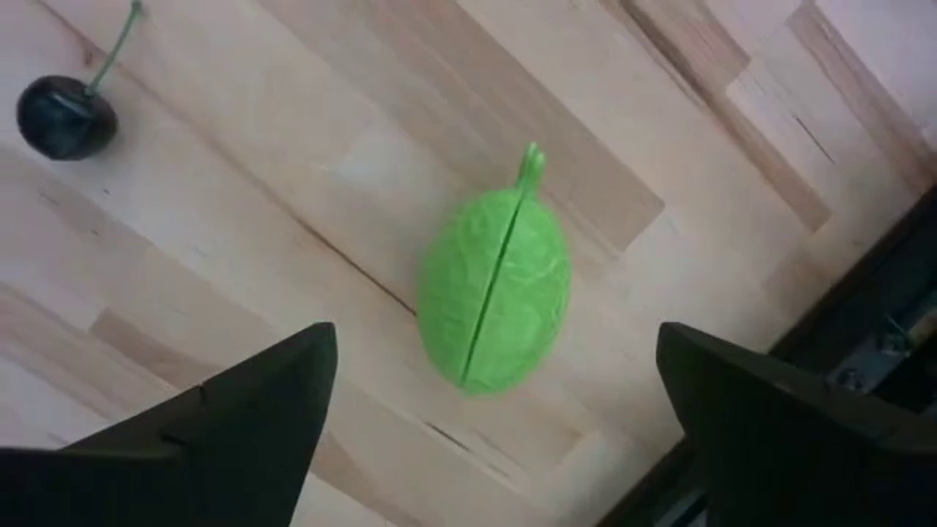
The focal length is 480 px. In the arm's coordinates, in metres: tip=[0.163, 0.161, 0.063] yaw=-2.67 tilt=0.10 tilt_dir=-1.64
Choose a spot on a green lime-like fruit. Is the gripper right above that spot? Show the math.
Green lime-like fruit: pixel (495, 286)
Where the gripper would land: (495, 294)
Offset right in the picture ≈ 0.000 m
Offset up in the picture ≈ 0.003 m
Picture right, in the arm's axes = (cos(yaw), sin(yaw)) = (cos(-2.67), sin(-2.67)) = (-0.891, -0.454)
Picture up, in the arm's axes = (-sin(yaw), cos(yaw)) = (0.454, -0.891)
Move = offset right × picture right + offset up × picture up = 0.000 × (-0.891, -0.454) + 0.003 × (0.454, -0.891) = (0.001, -0.003) m
New position = tip + move = (0.163, 0.161) + (0.001, -0.003) = (0.164, 0.158) m
Length of the move = √(0.001² + (-0.003)²) = 0.003 m
Lined up (within 0.02 m)? 0.003 < 0.02, so yes
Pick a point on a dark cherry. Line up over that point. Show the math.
Dark cherry: pixel (66, 119)
Where the gripper would land: (495, 294)
Offset right in the picture ≈ -0.127 m
Offset up in the picture ≈ 0.050 m
Picture right, in the arm's axes = (cos(yaw), sin(yaw)) = (cos(-2.67), sin(-2.67)) = (-0.891, -0.454)
Picture up, in the arm's axes = (-sin(yaw), cos(yaw)) = (0.454, -0.891)
Move = offset right × picture right + offset up × picture up = -0.127 × (-0.891, -0.454) + 0.050 × (0.454, -0.891) = (0.136, 0.013) m
New position = tip + move = (0.163, 0.161) + (0.136, 0.013) = (0.299, 0.174) m
Length of the move = √(0.136² + 0.013²) = 0.137 m
Lined up already (within 0.02 m)? 0.137 ≥ 0.02, so no
